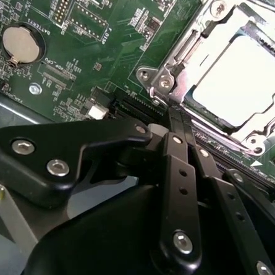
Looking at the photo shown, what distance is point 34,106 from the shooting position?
167 mm

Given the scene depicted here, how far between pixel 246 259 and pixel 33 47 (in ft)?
0.47

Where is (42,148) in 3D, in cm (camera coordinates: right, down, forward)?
(-2.9, 0.3, 7.8)

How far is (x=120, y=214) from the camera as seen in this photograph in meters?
0.07

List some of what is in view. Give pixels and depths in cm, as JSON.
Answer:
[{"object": "round coin battery", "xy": [21, 43], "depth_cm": 13.9}, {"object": "cpu", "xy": [239, 78], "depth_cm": 13.2}, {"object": "motherboard", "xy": [91, 51], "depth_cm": 14.3}]

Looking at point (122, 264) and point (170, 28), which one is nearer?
point (122, 264)

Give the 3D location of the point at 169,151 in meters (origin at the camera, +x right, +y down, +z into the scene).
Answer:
(0.014, 0.006, 0.103)

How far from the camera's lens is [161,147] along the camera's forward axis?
110 millimetres

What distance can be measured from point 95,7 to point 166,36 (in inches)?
1.56

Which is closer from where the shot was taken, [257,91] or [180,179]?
[180,179]

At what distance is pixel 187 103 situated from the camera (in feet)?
0.49

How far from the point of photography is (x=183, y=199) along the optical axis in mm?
77

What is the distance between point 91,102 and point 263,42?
10.5 centimetres

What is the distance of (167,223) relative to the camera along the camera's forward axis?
0.07 meters

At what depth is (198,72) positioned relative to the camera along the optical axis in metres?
0.13

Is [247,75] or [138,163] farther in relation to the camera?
[247,75]

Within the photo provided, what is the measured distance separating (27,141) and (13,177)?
0.01m

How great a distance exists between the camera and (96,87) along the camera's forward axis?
0.15 meters
